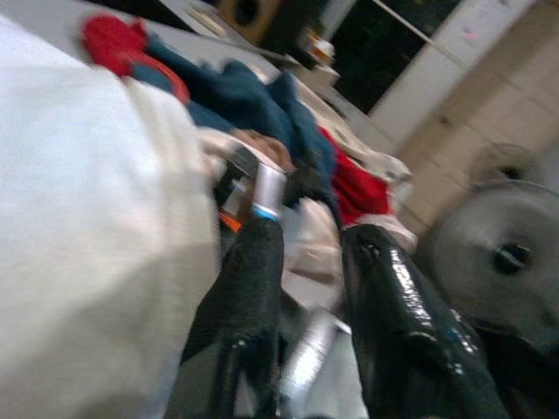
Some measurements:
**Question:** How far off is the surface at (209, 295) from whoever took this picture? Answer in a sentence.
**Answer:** The surface at (209, 295) lies at roughly 6.9 centimeters from the camera.

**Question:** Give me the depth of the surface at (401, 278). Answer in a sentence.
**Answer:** The z-distance from the camera to the surface at (401, 278) is 6.9 centimeters.

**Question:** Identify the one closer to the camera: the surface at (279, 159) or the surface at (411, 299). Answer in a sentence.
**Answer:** Between the surface at (279, 159) and the surface at (411, 299), the one closer to the camera is the surface at (411, 299).

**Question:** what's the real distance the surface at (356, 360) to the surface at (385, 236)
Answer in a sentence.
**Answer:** Between the surface at (356, 360) and the surface at (385, 236), the distance is 2.8 centimeters.

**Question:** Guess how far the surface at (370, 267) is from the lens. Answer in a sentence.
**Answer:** The z-distance from the camera to the surface at (370, 267) is 7.5 centimeters.

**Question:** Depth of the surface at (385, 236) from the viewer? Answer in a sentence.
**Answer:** Measured from the camera, the surface at (385, 236) is 8.3 centimeters away.

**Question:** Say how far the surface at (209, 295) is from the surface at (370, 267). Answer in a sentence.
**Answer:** As the crow flies, the surface at (209, 295) to the surface at (370, 267) is 3.3 centimeters.

